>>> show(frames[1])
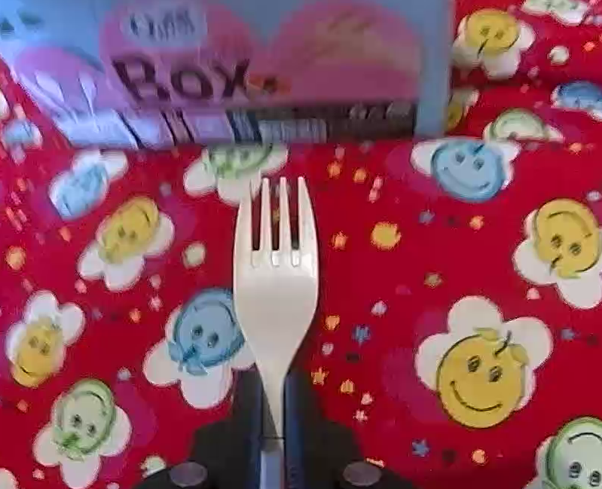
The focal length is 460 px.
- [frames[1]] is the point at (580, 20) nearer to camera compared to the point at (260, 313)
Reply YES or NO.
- NO
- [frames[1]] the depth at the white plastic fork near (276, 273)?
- 14.4cm
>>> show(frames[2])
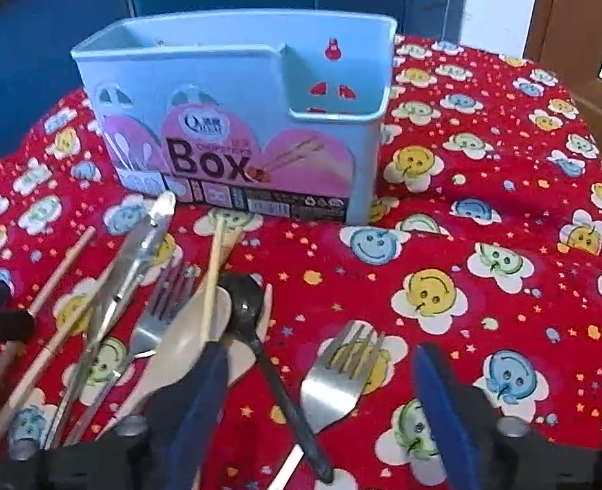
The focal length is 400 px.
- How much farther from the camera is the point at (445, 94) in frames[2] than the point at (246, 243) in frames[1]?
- 18.2cm
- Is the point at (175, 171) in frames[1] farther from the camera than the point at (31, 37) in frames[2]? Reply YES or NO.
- NO
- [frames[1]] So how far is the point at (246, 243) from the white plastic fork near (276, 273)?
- 1.6cm
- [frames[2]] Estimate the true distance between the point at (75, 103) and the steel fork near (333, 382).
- 39.7cm
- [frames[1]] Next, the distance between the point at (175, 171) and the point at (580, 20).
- 21.0cm
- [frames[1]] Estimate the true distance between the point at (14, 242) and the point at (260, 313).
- 13.1cm
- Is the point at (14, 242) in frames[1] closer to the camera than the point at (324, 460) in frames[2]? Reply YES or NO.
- NO
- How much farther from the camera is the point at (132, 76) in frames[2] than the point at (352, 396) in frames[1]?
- 6.6cm
